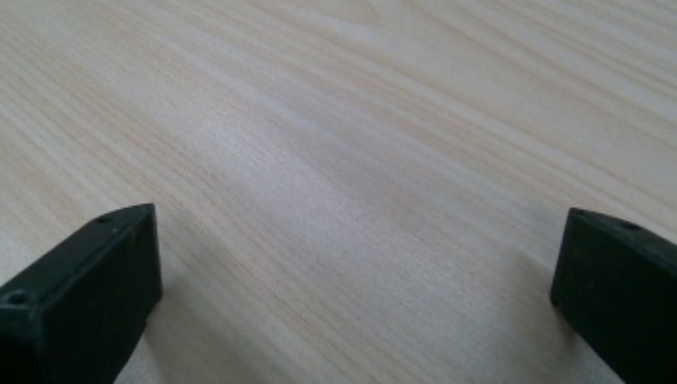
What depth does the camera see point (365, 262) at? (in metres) 0.104 metres from the camera.
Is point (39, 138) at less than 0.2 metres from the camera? yes
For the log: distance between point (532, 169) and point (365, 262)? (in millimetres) It comes to 54 millimetres.
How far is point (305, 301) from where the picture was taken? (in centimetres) It's about 9.9 centimetres away.
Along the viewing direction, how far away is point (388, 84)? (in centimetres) Approximately 12.9 centimetres.
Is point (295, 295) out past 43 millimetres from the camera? yes
